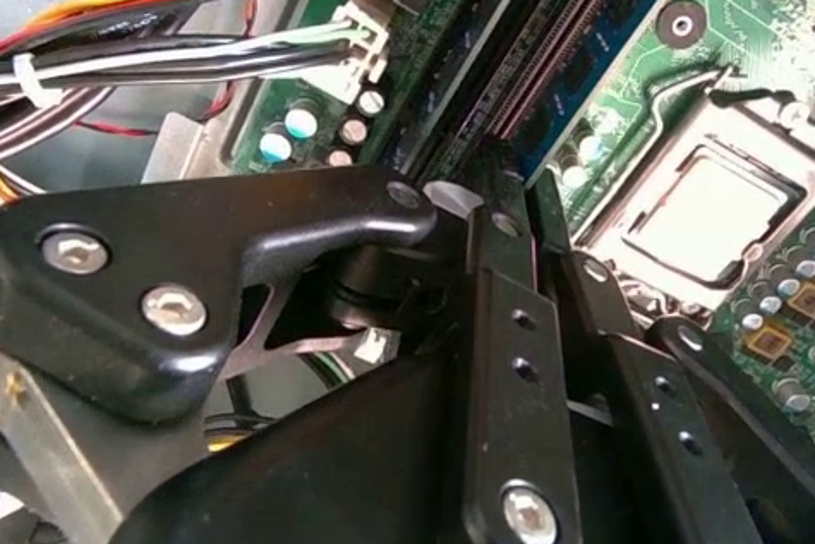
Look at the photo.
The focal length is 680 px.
Operator: Is the width of the processor socket greater than 0.033 metres?
A: Yes
B: No
Robot: A
Operator: In this photo, which way must the processor socket travel vertically to reach the motherboard at (706, 21): up or down?
A: down
B: up
Robot: B
Operator: Would the motherboard at (706, 21) have to shift to the right or to the left to be centred horizontally in the shot?
A: left
B: right
Robot: A
